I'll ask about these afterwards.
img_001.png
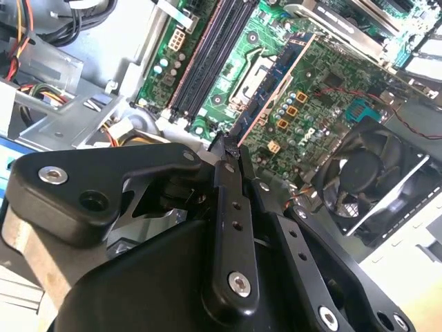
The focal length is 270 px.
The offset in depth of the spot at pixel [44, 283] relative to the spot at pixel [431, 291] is -47.2 cm.
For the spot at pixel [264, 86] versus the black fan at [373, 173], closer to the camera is the spot at pixel [264, 86].
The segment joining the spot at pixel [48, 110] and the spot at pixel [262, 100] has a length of 17.2 cm.
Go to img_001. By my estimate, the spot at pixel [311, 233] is 10.5 cm from the camera.
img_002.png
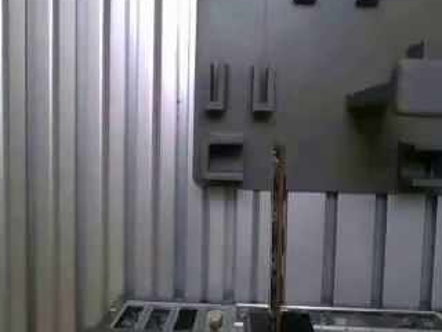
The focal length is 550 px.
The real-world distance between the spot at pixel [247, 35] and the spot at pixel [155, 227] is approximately 16.5 cm.
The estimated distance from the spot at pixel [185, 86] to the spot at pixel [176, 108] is 1.9 cm.
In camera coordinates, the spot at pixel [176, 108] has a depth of 42.7 cm.
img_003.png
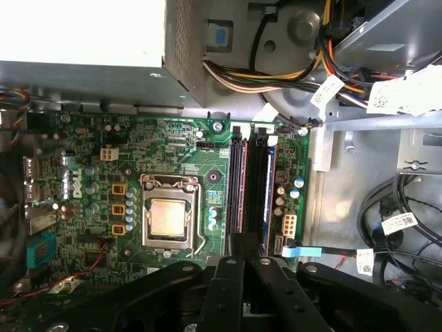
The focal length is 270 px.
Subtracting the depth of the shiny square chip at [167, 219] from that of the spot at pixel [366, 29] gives -9.2 cm.
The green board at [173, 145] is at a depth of 23.5 cm.
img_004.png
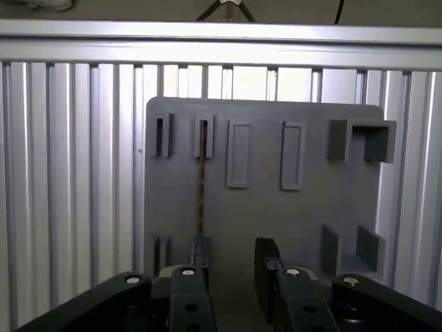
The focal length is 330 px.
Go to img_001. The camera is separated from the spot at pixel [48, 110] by 21.6 cm.
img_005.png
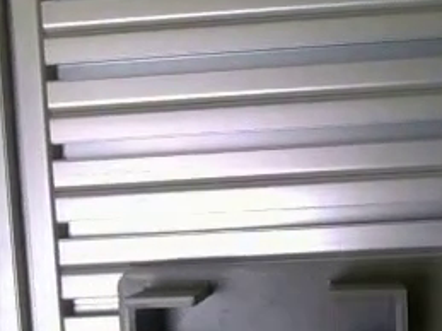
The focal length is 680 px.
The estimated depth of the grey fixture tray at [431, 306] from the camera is 31.4 cm.
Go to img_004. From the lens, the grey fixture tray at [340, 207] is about 29.8 cm away.
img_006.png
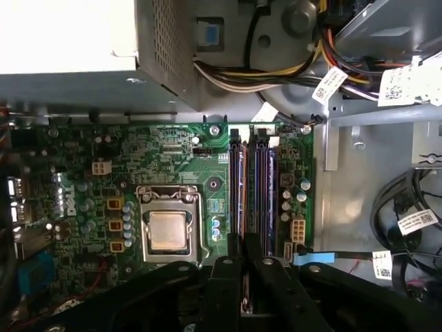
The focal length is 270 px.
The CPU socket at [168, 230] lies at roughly 22.4 cm from the camera.
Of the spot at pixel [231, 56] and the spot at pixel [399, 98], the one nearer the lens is the spot at pixel [399, 98].
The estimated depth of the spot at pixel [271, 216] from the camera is 20.6 cm.
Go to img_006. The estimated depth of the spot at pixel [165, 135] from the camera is 21.9 cm.
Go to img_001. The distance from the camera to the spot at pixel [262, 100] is 16.0 cm.
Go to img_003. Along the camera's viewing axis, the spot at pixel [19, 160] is 18.5 cm out.
